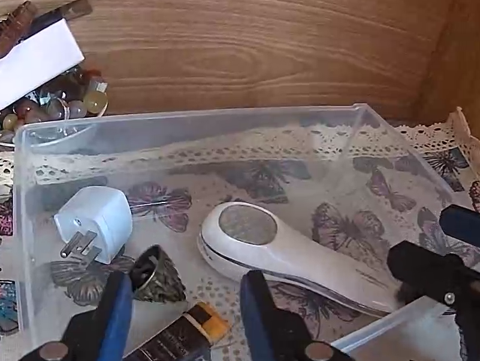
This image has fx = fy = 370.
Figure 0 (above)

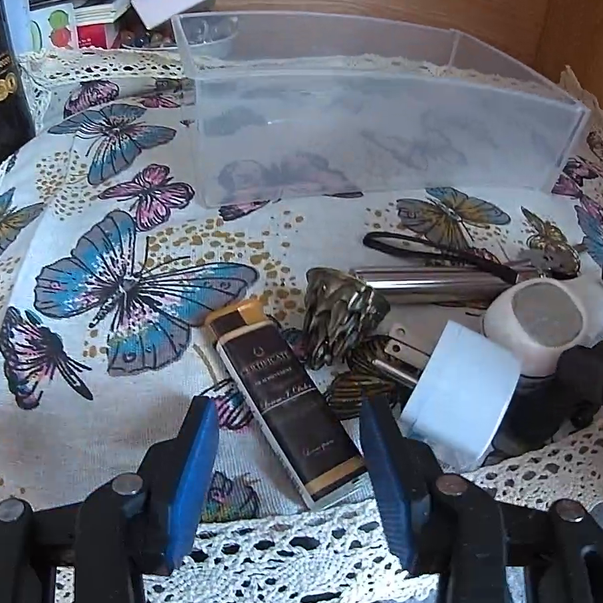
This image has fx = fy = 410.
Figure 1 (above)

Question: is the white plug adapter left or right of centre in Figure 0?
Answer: Left

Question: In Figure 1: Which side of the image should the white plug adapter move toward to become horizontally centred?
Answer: Left

